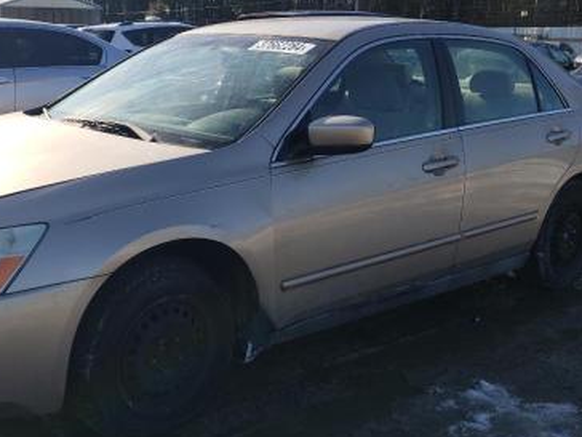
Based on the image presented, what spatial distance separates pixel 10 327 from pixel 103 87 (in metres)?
1.98

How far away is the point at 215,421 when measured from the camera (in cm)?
337

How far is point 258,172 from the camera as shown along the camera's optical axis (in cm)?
330

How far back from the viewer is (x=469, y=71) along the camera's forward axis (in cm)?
448

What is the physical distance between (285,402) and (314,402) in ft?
0.42

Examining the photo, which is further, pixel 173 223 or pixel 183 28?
pixel 183 28

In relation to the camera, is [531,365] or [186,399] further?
[531,365]

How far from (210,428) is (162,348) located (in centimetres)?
45

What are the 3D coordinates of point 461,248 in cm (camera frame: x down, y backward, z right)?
(16, -431, 89)

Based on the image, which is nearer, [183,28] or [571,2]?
[183,28]

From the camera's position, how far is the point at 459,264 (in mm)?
4360

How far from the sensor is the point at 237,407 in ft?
11.5

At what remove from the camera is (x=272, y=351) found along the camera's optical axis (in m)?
4.15

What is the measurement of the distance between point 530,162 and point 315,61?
1583 mm

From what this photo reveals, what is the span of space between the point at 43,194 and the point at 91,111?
4.07 feet

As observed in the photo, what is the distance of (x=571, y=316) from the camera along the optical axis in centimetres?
488

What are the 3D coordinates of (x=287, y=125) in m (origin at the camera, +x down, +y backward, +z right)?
(-0.40, -3.47, -0.02)

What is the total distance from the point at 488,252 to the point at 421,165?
2.79 ft

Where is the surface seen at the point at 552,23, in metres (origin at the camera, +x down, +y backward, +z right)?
(-12.39, -53.22, 16.56)

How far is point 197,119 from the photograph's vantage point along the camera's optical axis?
3.60 meters

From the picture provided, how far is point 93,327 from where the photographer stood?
9.33ft

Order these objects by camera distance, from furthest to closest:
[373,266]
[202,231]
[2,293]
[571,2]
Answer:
[571,2], [373,266], [202,231], [2,293]

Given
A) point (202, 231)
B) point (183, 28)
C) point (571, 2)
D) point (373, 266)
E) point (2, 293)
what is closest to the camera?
point (2, 293)
